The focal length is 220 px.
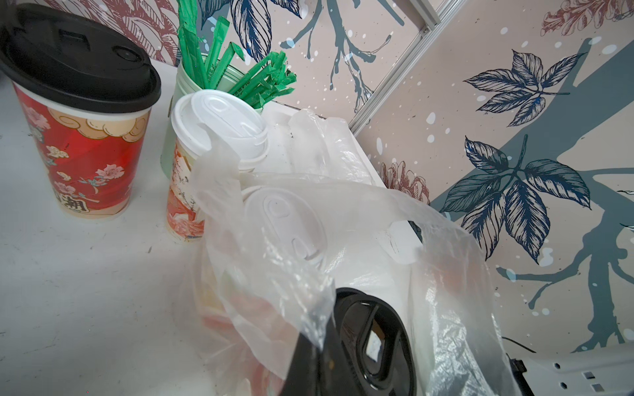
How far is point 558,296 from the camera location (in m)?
0.496

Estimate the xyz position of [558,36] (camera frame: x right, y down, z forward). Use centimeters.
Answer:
(54.8, -33.2, 50.1)

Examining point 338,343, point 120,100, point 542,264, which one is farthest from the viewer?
point 542,264

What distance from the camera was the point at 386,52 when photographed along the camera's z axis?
75.7 centimetres

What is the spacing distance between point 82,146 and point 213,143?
103mm

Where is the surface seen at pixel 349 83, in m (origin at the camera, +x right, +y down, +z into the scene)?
(0.121, -0.370, 0.797)

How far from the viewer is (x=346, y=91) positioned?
817 millimetres

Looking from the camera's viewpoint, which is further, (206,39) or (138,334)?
(206,39)

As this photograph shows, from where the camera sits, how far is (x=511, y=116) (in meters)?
0.559

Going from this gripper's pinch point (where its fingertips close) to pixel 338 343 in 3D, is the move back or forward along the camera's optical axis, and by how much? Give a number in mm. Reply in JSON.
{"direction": "back", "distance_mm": 21}

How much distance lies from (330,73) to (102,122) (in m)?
0.686

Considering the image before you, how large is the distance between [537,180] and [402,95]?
18.16 inches

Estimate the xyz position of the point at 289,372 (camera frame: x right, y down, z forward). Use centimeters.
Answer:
(-0.7, 4.8, 6.4)

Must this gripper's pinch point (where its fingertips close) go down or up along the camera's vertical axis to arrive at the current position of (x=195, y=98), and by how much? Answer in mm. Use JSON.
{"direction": "up", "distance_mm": 128}

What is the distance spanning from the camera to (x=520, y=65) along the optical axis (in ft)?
1.806

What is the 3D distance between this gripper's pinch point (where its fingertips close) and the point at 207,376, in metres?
0.219

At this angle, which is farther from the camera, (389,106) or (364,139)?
(364,139)

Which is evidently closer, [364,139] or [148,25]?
[148,25]

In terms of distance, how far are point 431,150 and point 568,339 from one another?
51.8 cm

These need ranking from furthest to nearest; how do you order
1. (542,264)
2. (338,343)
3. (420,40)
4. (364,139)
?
1. (364,139)
2. (420,40)
3. (542,264)
4. (338,343)

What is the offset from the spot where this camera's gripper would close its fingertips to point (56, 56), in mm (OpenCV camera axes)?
(-161, -130, 43)

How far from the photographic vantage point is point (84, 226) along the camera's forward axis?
246 millimetres

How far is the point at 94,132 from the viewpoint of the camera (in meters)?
0.170

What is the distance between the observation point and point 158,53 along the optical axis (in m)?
0.507

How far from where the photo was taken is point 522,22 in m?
0.553

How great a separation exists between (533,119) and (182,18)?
2.360ft

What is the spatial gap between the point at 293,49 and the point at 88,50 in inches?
22.30
